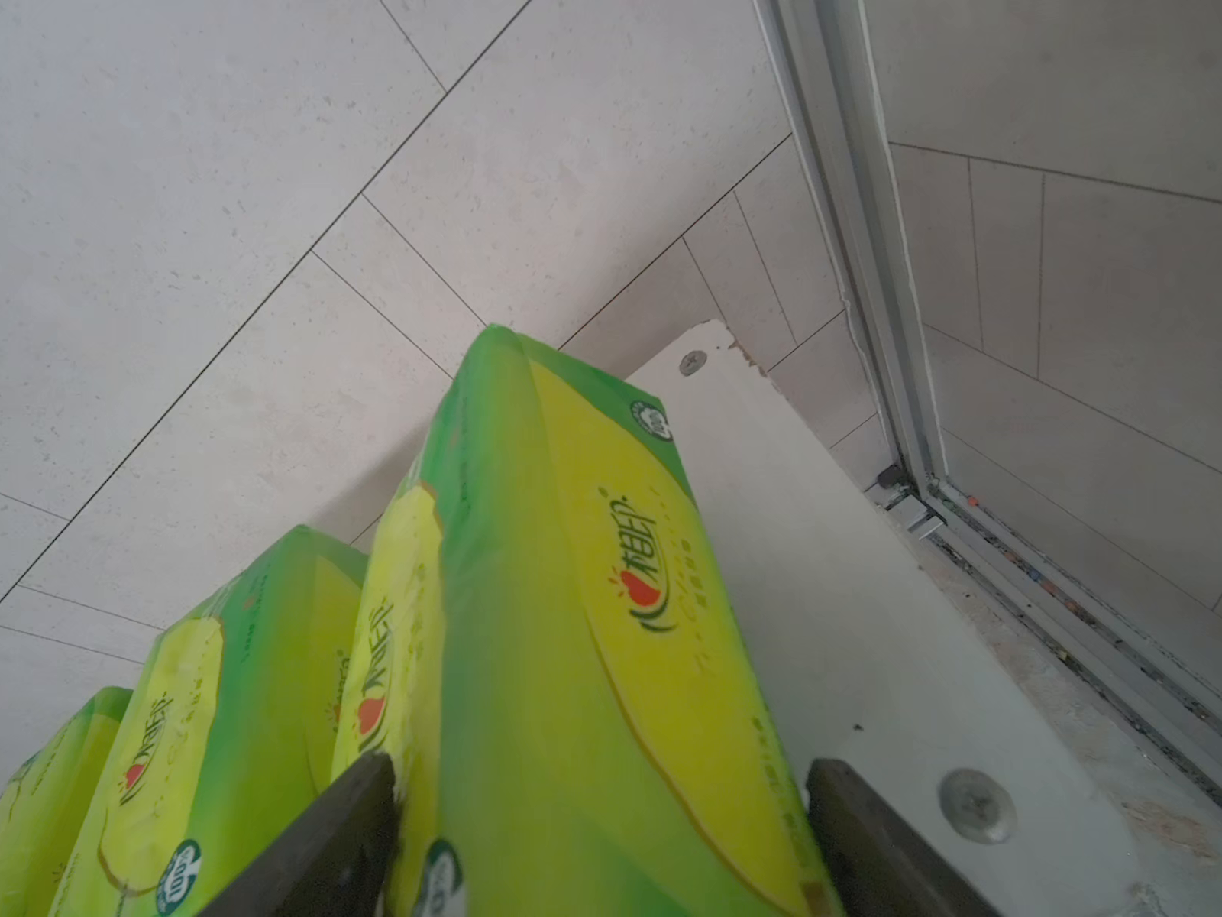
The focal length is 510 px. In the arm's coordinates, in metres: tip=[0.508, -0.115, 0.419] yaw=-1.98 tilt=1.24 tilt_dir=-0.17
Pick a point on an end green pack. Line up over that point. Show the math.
End green pack: pixel (601, 596)
Where the gripper would land: (599, 778)
Error right in the picture ≈ 0.015 m
Error up in the picture ≈ 0.022 m
Picture right, in the arm's axes = (cos(yaw), sin(yaw)) = (cos(-1.98), sin(-1.98)) = (-0.398, -0.917)
Picture up, in the arm's axes = (-sin(yaw), cos(yaw)) = (0.917, -0.398)
Move = error right × picture right + error up × picture up = 0.015 × (-0.398, -0.917) + 0.022 × (0.917, -0.398) = (0.014, -0.023) m
Target = tip + move = (0.508, -0.115) + (0.014, -0.023) = (0.522, -0.138) m
Distance to move = √(0.014² + (-0.023)²) = 0.027 m
Lined up to begin with (within 0.02 m)? 0.027 ≥ 0.02, so no
